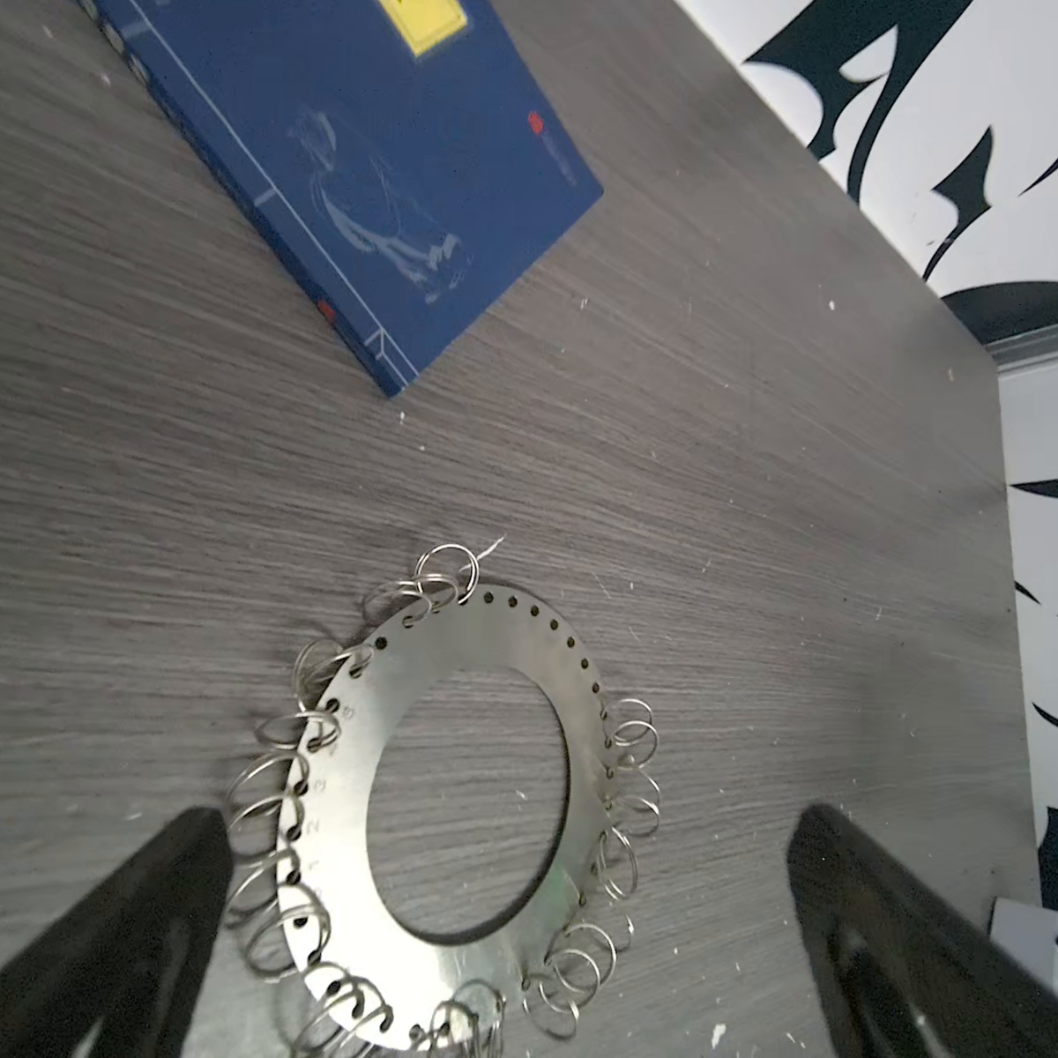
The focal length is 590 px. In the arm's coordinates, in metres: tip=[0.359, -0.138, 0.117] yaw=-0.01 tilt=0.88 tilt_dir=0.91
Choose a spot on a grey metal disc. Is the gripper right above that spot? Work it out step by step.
Grey metal disc: pixel (507, 633)
Where the gripper would land: (287, 747)
Error right in the image ≈ 0.081 m
Error up in the image ≈ 0.032 m
Image right, in the arm's axes = (cos(yaw), sin(yaw)) = (cos(-0.01), sin(-0.01)) = (1.000, -0.010)
Image up, in the arm's axes = (-sin(yaw), cos(yaw)) = (0.010, 1.000)
Move = error right · image right + error up · image up = 0.081 · (1.000, -0.010) + 0.032 · (0.010, 1.000) = (0.081, 0.031) m
Goal = tip + move = (0.359, -0.138) + (0.081, 0.031) = (0.440, -0.107) m
Length of the move = √(0.081² + 0.031²) = 0.087 m
Lined up (within 0.02 m)? 0.087 ≥ 0.02, so no
